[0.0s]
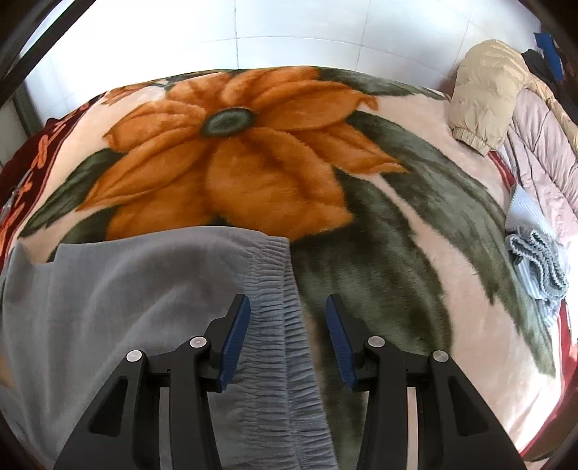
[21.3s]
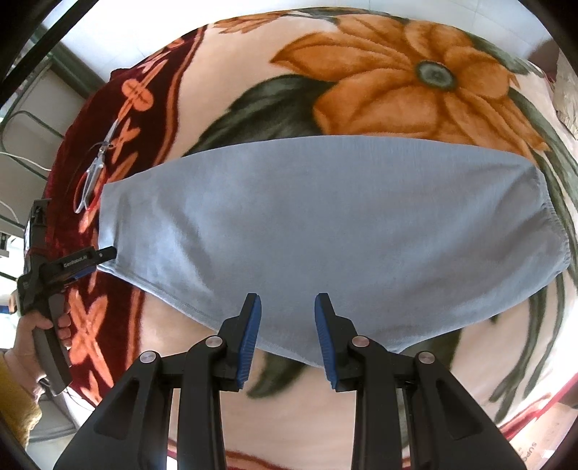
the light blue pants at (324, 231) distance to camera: 181 millimeters
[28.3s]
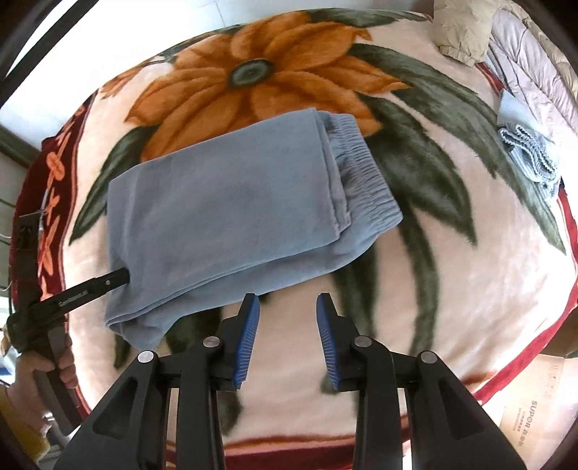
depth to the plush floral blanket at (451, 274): 165 millimeters
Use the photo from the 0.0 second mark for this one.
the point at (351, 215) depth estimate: 184 millimeters
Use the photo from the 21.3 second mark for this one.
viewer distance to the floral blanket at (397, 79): 230 millimeters
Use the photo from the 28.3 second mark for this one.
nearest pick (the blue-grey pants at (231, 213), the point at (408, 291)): the point at (408, 291)
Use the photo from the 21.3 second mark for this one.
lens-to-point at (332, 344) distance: 80 millimeters
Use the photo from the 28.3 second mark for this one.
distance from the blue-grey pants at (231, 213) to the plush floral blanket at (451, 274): 211 millimeters
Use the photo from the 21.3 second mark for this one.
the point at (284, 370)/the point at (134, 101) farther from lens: the point at (134, 101)
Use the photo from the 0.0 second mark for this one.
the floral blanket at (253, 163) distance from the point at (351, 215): 128 millimeters
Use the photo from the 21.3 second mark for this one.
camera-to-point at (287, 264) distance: 181 millimeters
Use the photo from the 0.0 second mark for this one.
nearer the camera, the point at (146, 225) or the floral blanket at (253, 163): the point at (146, 225)
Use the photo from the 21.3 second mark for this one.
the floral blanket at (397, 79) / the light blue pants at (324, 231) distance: 264 millimeters
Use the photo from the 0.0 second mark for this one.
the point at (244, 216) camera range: 183 millimeters
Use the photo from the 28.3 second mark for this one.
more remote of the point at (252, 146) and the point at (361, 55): the point at (361, 55)
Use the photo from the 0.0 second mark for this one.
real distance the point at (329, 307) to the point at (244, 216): 107 millimeters
